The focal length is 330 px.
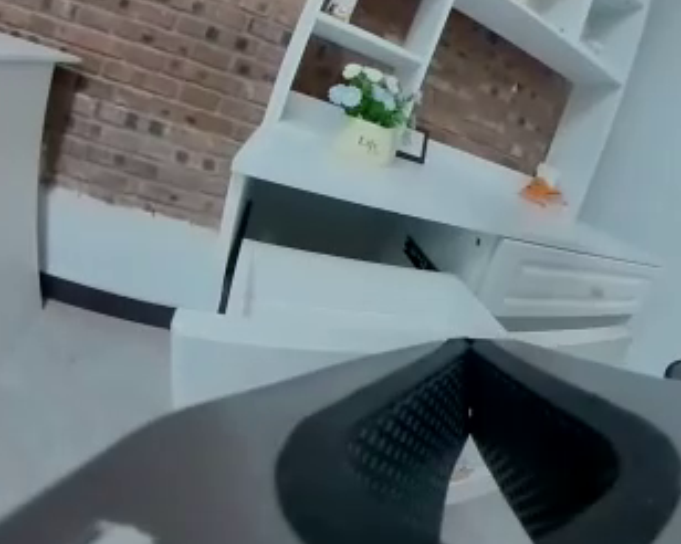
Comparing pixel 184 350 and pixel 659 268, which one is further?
pixel 659 268

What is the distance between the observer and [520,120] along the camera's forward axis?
105.6 cm

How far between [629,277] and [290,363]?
0.805 m

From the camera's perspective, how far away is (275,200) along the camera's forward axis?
30.75 inches

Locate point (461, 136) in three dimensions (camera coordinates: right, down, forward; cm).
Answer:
(40.9, -47.7, 105.9)

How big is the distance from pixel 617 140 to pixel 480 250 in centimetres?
115.7

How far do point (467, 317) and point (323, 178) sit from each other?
0.273 metres

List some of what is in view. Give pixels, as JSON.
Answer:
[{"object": "open drawer", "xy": [341, 297]}]

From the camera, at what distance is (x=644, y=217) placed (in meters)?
0.920

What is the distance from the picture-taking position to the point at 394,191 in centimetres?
48.6

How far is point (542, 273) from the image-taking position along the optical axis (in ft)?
1.735

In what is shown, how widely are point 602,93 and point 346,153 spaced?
96.7 cm

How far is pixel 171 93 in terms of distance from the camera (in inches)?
34.80

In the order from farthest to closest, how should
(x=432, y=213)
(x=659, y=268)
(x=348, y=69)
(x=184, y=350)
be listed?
(x=659, y=268), (x=348, y=69), (x=432, y=213), (x=184, y=350)

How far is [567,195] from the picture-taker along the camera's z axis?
95.8 cm

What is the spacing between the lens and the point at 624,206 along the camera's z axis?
1001 millimetres

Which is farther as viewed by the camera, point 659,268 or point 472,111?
point 472,111

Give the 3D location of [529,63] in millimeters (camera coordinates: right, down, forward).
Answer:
(671, -776, 938)
